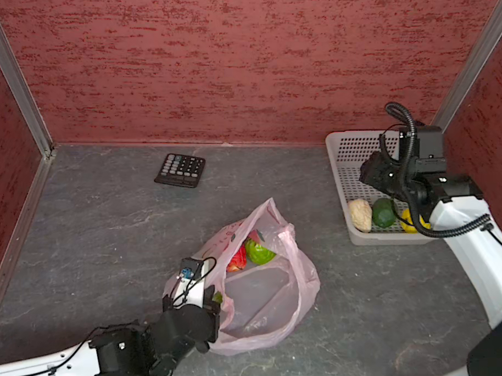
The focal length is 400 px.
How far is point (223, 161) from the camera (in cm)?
121.2
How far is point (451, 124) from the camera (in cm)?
116.6
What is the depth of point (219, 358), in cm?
83.9
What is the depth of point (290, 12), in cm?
93.7
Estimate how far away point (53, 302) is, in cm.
91.1
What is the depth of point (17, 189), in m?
1.109
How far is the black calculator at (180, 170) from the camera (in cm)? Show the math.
True size ≈ 12.6 cm
Opposite edges: (159, 166), (202, 174)
Size in pixels = √((202 − 159)² + (174 − 166)²) = 44 px
Depth = focal length × true size ÷ size in pixels = 400 × 12.6 ÷ 44 = 114.5 cm
